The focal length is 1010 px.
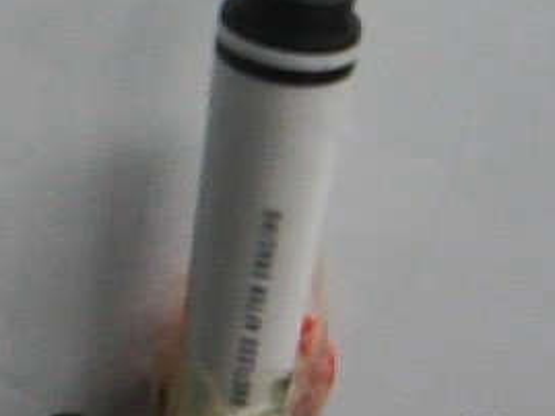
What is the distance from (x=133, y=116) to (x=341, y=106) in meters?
0.027

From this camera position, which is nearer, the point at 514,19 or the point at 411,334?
the point at 514,19

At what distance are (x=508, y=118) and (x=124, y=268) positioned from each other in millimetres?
62

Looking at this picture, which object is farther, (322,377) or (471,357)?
(471,357)

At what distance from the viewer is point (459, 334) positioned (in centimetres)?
18.0

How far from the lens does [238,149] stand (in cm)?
11.6

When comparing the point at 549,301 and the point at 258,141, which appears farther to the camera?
the point at 549,301

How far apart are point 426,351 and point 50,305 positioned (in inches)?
2.76

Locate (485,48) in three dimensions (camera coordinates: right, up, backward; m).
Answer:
(0.030, 0.023, -0.145)

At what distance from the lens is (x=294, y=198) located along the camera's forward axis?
0.119 meters

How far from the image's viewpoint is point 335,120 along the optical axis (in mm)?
117

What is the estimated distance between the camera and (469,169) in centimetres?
15.7

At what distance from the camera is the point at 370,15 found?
0.437 feet

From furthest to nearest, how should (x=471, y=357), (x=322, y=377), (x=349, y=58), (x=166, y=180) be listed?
(x=471, y=357) → (x=322, y=377) → (x=166, y=180) → (x=349, y=58)

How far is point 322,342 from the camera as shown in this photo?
16.2 cm

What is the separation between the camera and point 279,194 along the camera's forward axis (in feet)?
0.388

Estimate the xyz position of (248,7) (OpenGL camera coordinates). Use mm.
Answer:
(-3, 21, -108)

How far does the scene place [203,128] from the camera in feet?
0.437

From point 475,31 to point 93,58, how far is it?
0.179 feet

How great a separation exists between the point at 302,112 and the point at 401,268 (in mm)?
58

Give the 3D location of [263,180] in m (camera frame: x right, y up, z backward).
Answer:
(-0.002, 0.003, -0.117)

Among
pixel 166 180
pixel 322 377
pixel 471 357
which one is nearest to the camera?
pixel 166 180

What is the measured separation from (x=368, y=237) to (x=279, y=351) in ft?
0.102
